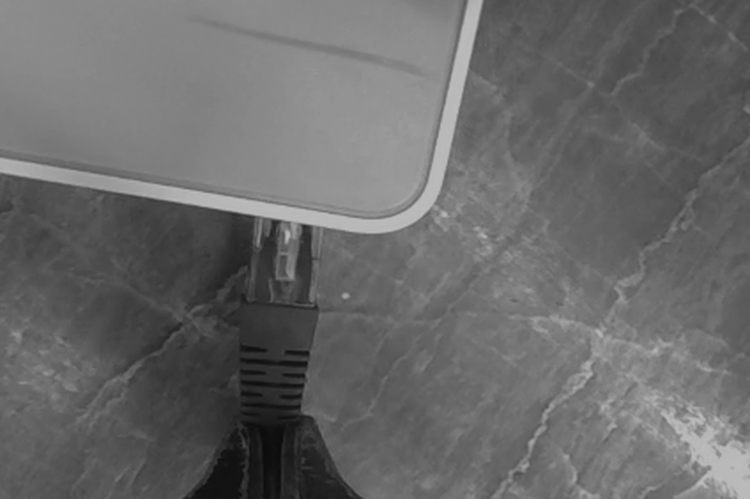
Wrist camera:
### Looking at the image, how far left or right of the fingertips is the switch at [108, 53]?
2.4 cm to the left.

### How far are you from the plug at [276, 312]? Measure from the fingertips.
About 3.2 cm.

